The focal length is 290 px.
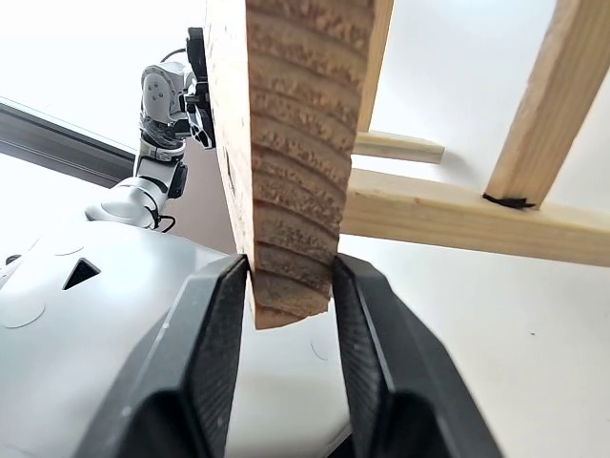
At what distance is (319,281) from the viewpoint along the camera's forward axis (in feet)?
0.319

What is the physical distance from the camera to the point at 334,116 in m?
0.075

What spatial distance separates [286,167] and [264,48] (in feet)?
0.089

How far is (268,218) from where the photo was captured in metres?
0.084

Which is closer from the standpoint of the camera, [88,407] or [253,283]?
[253,283]

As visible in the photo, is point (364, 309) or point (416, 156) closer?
point (364, 309)

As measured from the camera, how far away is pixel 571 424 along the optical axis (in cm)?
16.5

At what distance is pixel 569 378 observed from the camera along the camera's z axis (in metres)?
0.173

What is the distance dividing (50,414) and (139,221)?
0.296 metres

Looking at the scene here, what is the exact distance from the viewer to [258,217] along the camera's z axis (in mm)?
84

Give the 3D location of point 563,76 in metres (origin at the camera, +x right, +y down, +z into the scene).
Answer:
(0.098, -0.062, 0.105)

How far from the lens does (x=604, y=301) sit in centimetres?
16.8

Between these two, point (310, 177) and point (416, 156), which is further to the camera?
point (416, 156)

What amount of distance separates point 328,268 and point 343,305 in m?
0.016

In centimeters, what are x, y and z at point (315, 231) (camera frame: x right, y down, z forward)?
(0.5, -0.4, 8.8)

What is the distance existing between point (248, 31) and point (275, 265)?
61 millimetres

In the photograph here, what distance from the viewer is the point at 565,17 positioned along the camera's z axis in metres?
0.097
